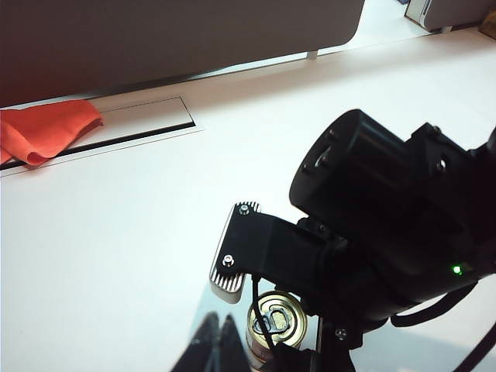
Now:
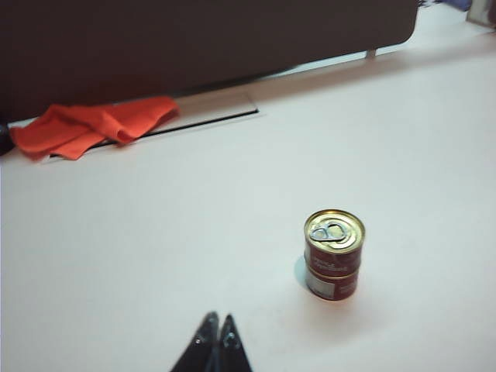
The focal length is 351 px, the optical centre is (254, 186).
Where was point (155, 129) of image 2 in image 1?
[74, 145]
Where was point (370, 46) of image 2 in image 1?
[312, 48]
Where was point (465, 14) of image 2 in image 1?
[403, 9]
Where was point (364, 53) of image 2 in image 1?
[306, 54]
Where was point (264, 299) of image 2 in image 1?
out of view
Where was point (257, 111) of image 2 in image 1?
[193, 123]
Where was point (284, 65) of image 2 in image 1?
[223, 65]
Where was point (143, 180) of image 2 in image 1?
[63, 219]
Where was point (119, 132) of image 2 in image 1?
[30, 154]
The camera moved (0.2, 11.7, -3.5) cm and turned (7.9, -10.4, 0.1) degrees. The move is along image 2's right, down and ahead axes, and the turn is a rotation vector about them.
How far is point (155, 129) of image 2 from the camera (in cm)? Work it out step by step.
Same point in image 1: (74, 145)
Lens distortion: small
Corrected for the turn = (74, 145) rotated by (-7.9, 10.4, -0.1) degrees = (149, 195)
Parallax in y = 195 - 129 = 66 px
Pixels from centre = 195 - 186 = 9 px
Depth = (focal length × move down - pixels from centre × move ahead) / parallax = (351 × 11.7 - 9 × (-3.5)) / 66 = (4106.7 - (-31.5)) / 66 = 4138.2 / 66 = 62.7 cm
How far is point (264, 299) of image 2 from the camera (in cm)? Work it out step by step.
Same point in image 1: out of view, so can't triangulate
Depth by eye ≈ 34.9 cm
